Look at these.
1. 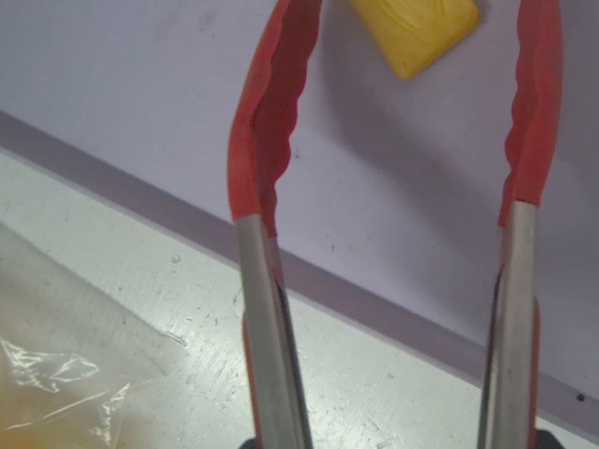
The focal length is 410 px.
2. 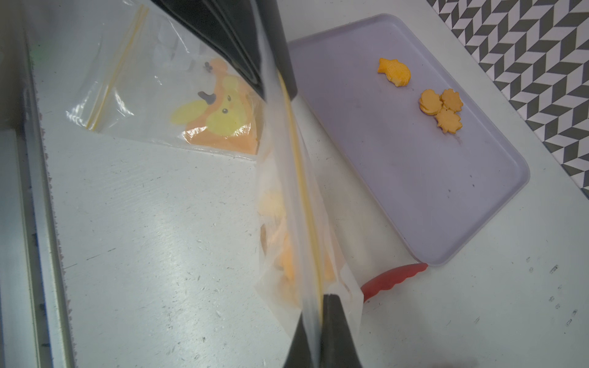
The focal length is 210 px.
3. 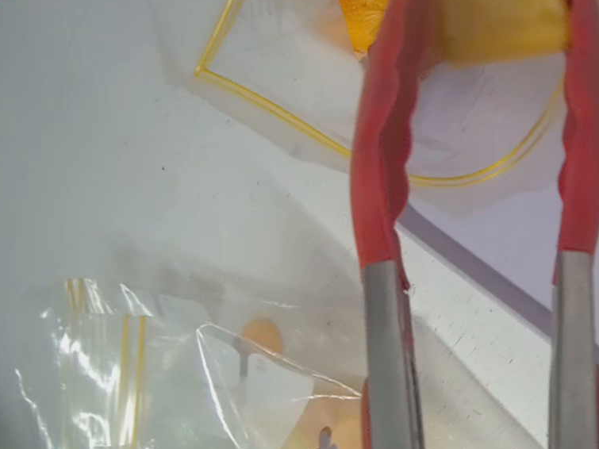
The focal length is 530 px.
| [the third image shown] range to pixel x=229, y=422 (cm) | 30.0 |
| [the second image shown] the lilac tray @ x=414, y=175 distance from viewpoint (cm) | 31.2 |
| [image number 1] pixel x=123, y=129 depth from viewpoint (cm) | 17.6 |
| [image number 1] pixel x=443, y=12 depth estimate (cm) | 13.0 |
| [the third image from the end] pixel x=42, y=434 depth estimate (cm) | 18.6 |
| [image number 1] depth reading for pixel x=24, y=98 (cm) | 18.6 |
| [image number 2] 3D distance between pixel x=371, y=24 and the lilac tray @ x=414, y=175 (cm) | 32.0 |
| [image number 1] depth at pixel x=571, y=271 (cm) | 13.6 |
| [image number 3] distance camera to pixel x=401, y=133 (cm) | 11.0 |
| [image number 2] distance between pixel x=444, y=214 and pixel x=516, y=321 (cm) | 14.6 |
